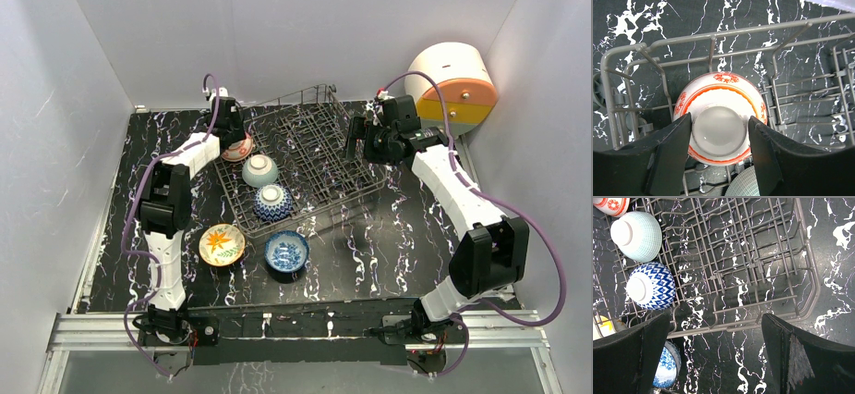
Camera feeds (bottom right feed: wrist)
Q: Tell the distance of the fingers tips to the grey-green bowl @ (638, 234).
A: 278 millimeters
